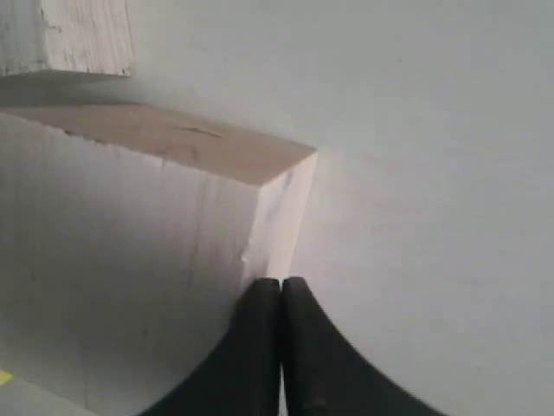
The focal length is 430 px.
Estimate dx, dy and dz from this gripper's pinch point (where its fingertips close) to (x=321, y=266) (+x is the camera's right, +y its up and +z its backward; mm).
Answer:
(19, 0, -70)

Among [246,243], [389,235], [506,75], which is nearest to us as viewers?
[246,243]

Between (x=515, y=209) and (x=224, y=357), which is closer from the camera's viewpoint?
(x=224, y=357)

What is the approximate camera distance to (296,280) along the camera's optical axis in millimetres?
114

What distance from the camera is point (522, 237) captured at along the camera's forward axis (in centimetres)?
16.5

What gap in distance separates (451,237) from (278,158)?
0.083m

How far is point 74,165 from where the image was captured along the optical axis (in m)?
0.108

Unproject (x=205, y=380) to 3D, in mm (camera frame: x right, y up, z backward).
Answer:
(-12, -31, -71)

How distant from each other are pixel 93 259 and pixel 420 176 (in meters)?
0.123

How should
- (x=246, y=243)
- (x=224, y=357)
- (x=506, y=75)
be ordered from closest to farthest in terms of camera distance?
(x=224, y=357) < (x=246, y=243) < (x=506, y=75)

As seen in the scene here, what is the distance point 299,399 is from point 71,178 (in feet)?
0.257

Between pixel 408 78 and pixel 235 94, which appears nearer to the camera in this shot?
pixel 408 78

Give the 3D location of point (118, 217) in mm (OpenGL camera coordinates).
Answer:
(-40, -7, -108)

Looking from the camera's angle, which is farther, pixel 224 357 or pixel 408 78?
pixel 408 78

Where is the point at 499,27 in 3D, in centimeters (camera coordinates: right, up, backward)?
(7.9, 5.8, -15.3)

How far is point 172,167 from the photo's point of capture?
10.1 centimetres

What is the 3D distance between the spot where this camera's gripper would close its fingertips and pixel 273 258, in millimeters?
26

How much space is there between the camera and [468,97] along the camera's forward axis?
6.32 inches

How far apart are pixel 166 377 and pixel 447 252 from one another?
0.117 metres

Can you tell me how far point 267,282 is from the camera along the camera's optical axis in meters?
0.112

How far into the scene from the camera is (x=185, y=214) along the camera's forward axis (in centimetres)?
10.3

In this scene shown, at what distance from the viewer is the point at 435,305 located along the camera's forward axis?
0.179m

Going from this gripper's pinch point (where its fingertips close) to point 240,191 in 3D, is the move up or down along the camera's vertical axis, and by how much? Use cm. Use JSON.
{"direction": "up", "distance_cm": 3.4}

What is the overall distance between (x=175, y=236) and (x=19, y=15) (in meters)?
0.112

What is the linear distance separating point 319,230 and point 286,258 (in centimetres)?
2.3

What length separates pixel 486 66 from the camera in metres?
0.157

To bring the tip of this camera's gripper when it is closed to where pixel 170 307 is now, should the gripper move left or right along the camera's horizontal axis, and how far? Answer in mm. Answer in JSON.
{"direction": "left", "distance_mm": 29}
